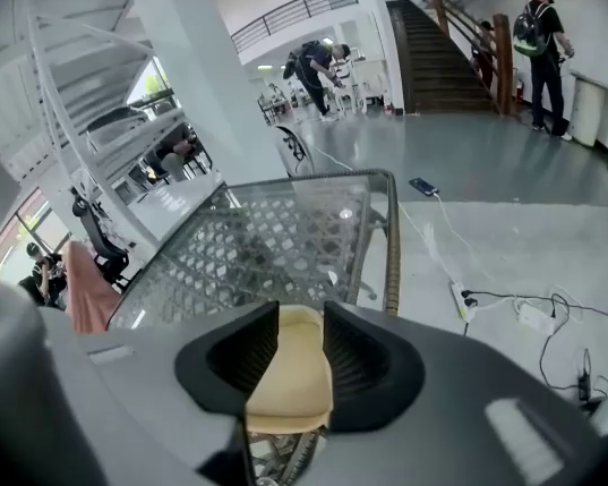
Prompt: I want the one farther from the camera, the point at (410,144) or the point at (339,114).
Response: point at (339,114)

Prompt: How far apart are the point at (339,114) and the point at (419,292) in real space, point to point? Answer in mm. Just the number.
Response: 2796

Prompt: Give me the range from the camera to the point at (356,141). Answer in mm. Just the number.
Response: 1378

